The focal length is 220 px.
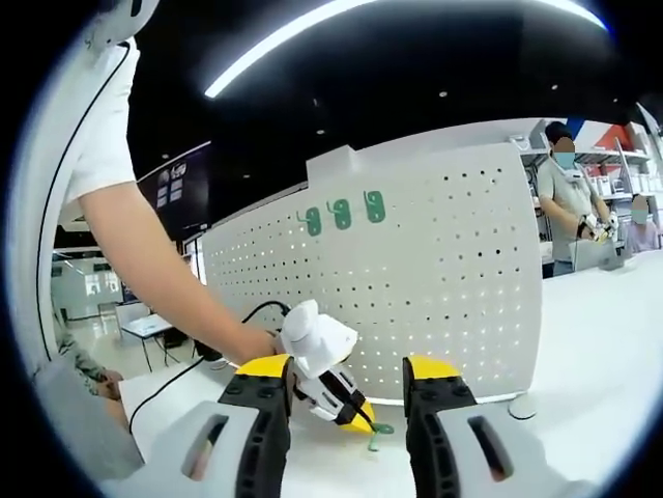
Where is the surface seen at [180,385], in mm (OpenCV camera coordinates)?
(-392, 316, 347)

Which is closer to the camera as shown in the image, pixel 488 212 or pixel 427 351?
pixel 488 212

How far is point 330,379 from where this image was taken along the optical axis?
24.3cm

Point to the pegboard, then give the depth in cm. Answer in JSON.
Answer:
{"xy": [435, 280], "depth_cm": 26.6}

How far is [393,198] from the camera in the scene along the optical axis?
11.25 inches

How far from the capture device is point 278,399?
0.06 m

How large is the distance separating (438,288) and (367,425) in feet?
0.68

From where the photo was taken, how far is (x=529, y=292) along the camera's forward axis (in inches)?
8.08

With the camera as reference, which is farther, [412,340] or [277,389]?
[412,340]

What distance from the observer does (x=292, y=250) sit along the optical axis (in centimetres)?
36.7

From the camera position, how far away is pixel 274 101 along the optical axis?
1991 mm

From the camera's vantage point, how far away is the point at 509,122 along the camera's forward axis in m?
1.88

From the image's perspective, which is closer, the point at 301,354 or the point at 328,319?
the point at 301,354

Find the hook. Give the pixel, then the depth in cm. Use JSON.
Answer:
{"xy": [381, 427], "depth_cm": 21.7}

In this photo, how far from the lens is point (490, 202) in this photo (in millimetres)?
227

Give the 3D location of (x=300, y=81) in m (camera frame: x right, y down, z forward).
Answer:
(-0.452, -1.851, 1.778)

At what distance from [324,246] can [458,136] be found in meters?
2.88

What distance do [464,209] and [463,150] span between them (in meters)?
0.08

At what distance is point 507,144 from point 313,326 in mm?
331
